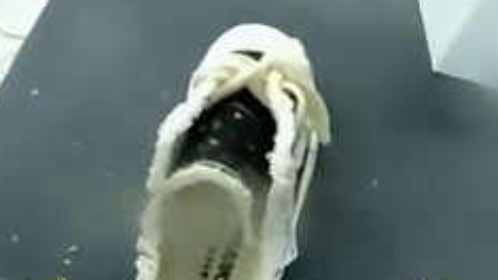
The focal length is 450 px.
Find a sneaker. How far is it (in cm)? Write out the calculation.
Location: (234, 158)
Edge pixels: (148, 184), (295, 226)
Apparent span = sqrt((295 - 148)^2 + (226 - 184)^2) = 153 px
Real span: about 7.9 cm
Distance from the camera = focal length * real span / apparent span = 450 * 7.9 / 153 = 23.2 cm
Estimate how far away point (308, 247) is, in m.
0.305
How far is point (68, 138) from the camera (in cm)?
32.1
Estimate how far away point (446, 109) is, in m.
0.393
